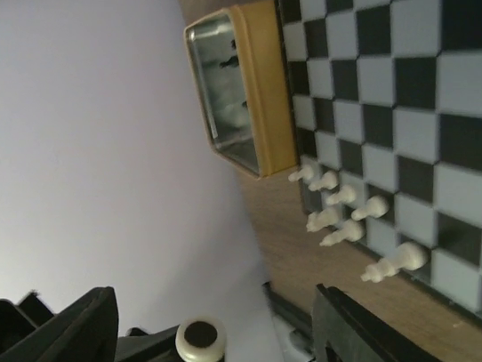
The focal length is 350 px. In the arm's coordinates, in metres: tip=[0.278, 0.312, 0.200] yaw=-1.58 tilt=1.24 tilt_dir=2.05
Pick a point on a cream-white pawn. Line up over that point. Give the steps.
Cream-white pawn: pixel (375, 208)
Spot straight below the gripper: right of the picture
Offset right in the picture ≈ -0.069 m
Offset up in the picture ≈ -0.131 m
Picture right, in the arm's axes = (cos(yaw), sin(yaw)) = (cos(-1.58), sin(-1.58)) = (-0.009, -1.000)
Picture up, in the arm's axes = (-sin(yaw), cos(yaw)) = (1.000, -0.009)
Move = offset right × picture right + offset up × picture up = -0.069 × (-0.009, -1.000) + (-0.131) × (1.000, -0.009) = (-0.130, 0.070) m
New position = tip + move = (0.278, 0.312) + (-0.130, 0.070) = (0.148, 0.382) m
Distance to move = √((-0.130)² + 0.070²) = 0.148 m
Lined up already (within 0.02 m)? 0.148 ≥ 0.02, so no
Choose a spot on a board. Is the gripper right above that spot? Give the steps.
Board: pixel (389, 48)
Spot straight below the gripper: right of the picture
Offset right in the picture ≈ -0.119 m
Offset up in the picture ≈ -0.021 m
Picture right, in the arm's axes = (cos(yaw), sin(yaw)) = (cos(-1.58), sin(-1.58)) = (-0.009, -1.000)
Picture up, in the arm's axes = (-sin(yaw), cos(yaw)) = (1.000, -0.009)
Move = offset right × picture right + offset up × picture up = -0.119 × (-0.009, -1.000) + (-0.021) × (1.000, -0.009) = (-0.020, 0.119) m
New position = tip + move = (0.278, 0.312) + (-0.020, 0.119) = (0.258, 0.431) m
Distance to move = √((-0.020)² + 0.119²) = 0.121 m
Lined up (within 0.02 m)? 0.121 ≥ 0.02, so no
